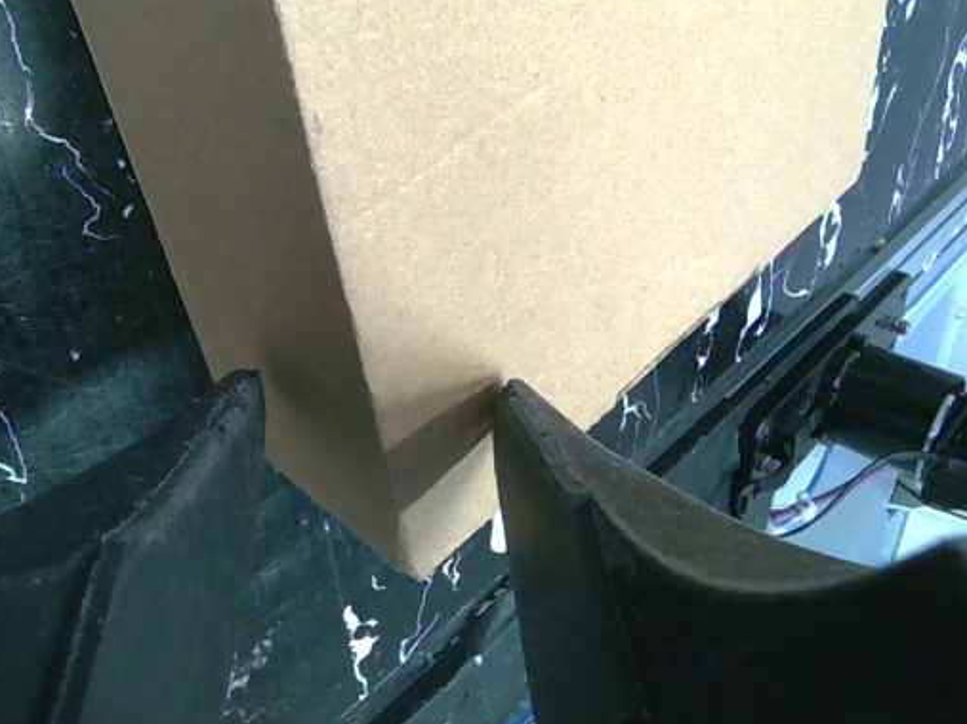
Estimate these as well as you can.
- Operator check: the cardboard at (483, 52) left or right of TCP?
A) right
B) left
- A
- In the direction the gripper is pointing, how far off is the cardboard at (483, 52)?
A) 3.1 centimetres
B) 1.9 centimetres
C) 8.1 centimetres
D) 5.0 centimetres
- B
